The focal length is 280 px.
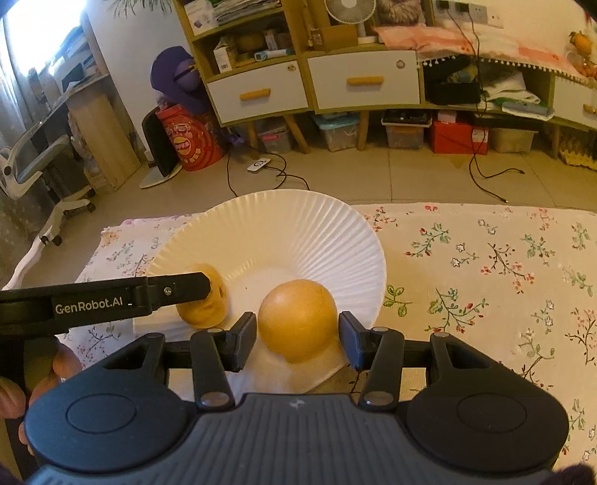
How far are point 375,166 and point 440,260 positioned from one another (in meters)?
0.773

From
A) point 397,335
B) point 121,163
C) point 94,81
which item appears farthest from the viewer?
point 121,163

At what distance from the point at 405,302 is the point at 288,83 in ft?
2.906

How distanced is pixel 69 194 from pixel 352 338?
211.8cm

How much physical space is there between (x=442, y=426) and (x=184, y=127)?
1.304m

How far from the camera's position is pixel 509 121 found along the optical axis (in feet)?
2.232

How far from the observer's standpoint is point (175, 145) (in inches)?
45.17

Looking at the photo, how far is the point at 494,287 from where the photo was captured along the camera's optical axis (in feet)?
0.603

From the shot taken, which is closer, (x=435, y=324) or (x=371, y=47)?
(x=435, y=324)

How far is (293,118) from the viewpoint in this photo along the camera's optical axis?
973mm

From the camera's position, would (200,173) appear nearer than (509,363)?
No

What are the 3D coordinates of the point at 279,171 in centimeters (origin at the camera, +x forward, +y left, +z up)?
(101.8, 6.3, 31.1)

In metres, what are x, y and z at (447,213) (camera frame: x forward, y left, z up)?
(0.253, -0.156, 0.041)

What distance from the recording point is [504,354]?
0.147 m

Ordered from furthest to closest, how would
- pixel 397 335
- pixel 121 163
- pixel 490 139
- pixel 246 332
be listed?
pixel 121 163, pixel 490 139, pixel 246 332, pixel 397 335

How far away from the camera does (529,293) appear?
0.553ft

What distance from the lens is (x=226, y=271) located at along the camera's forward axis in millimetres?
258

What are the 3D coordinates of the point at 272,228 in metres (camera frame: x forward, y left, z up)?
(0.266, 0.022, 0.024)

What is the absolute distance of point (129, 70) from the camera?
3.553 feet

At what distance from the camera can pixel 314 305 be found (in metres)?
0.130

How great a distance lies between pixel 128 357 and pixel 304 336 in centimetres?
7.9

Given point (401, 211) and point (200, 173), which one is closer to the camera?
point (401, 211)

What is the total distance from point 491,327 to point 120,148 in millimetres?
1921
